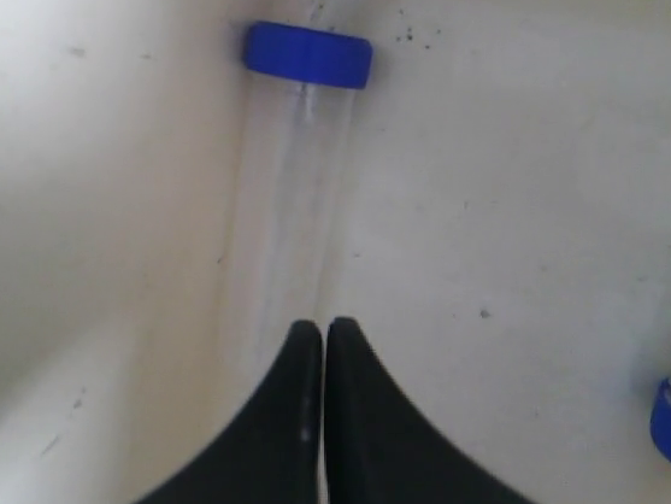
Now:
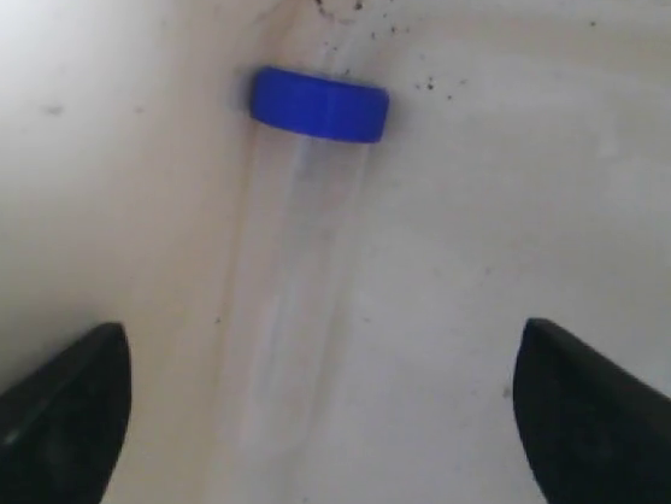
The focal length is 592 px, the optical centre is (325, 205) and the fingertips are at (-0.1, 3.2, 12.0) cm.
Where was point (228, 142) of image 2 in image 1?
[225, 91]
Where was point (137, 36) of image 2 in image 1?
out of view
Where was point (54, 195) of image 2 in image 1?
[80, 130]
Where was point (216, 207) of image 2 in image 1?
[216, 150]
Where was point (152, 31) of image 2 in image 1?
out of view
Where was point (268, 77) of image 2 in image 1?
[260, 30]
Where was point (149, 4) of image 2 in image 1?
out of view
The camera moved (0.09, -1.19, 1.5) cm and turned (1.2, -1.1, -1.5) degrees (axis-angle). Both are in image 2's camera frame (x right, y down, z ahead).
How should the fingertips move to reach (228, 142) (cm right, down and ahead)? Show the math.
Same point in image 1: (225, 91)
Lens distortion: small
Without the rotation = (225, 91) rotated by (-1.2, 1.1, 1.5) degrees = (240, 102)
Disparity in y = 102 - 142 = -40 px
Pixels from centre = 102 - 205 = -103 px
Depth = (focal length * move down - pixels from centre * move ahead) / disparity = (592 * (-1.19) - (-103) * 1.5) / (-40) = (-704.48 - (-154.5)) / (-40) = -549.98 / (-40) = 13.7 cm
Right of the camera = (x - centre x) * depth / focal length = (228 - 325) * 13.7 / 592 = -2.2 cm
Down from the camera = (y - centre y) * depth / focal length = (142 - 205) * 13.7 / 592 = -1.5 cm
Offset = (right, down, depth) - fingertips = (-2.2, -1.5, 13.7) - (-0.1, 3.2, 12.0) = (-2.1, -4.7, 1.7) cm
Would the fingertips close on that exact spot? no
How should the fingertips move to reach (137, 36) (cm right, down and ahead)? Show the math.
Same point in image 1: out of view, so can't triangulate
Depth by eye ~ 10.7 cm
Right of the camera = (x - centre x) * depth / focal length = (137 - 325) * 10.7 / 592 = -3.4 cm
Down from the camera = (y - centre y) * depth / focal length = (36 - 205) * 10.7 / 592 = -3.1 cm
Offset = (right, down, depth) - fingertips = (-3.4, -3.1, 10.7) - (-0.1, 3.2, 12.0) = (-3.3, -6.3, -1.3) cm
Would the fingertips close on that exact spot? no
